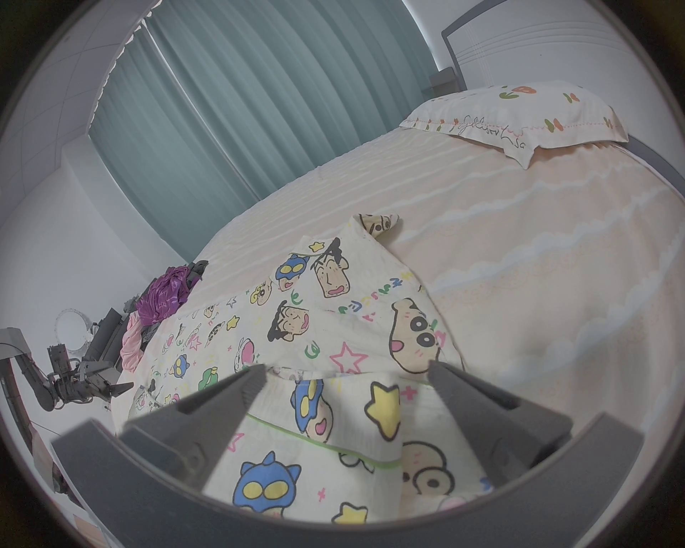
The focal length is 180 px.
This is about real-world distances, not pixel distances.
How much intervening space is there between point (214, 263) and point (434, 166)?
720mm

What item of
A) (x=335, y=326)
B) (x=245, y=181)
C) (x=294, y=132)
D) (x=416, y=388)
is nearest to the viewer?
(x=416, y=388)

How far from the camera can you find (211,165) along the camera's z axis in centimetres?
121.9

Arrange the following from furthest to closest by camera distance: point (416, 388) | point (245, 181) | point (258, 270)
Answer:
point (245, 181) > point (258, 270) > point (416, 388)

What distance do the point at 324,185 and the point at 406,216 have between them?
0.411 metres

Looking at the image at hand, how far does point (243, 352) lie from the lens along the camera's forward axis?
0.181 m

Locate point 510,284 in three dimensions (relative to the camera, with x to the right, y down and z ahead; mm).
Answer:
(116, 7, 100)

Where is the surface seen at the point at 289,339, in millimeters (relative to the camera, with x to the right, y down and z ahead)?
(-48, 60, 159)

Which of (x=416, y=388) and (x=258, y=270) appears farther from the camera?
(x=258, y=270)

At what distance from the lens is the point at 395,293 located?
13.1 cm

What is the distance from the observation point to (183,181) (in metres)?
1.294

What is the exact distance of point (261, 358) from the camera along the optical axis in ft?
0.533

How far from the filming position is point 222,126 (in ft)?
3.342

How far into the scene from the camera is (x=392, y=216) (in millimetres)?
196

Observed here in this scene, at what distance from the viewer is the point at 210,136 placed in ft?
3.462

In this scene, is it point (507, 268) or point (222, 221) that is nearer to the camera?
point (507, 268)

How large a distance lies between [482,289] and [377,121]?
1.397m

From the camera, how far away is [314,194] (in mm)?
511

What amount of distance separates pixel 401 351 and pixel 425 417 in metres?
0.039

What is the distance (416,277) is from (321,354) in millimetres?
96

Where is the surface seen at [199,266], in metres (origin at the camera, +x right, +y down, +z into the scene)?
(-0.551, -0.030, 0.602)

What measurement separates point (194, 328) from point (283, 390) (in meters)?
0.288
